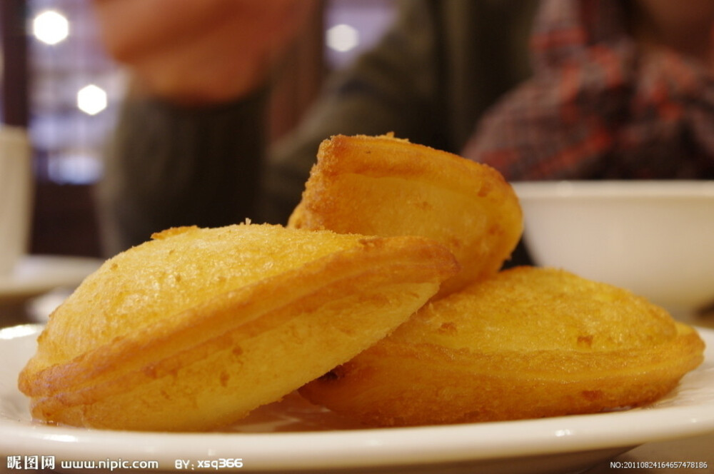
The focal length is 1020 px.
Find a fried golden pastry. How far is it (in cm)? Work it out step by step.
Location: (222, 321)
Edge pixels: (18, 382), (450, 257)
Size in the image = √((450 − 18)² + (382 − 257)²) = 450 px
Actual size ≈ 8.0 cm
Depth = focal length × actual size ÷ size in the image = 1020 × 8.0 ÷ 450 = 18.1 cm
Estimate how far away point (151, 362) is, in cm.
17.5
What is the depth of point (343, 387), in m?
0.193
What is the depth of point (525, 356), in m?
0.198
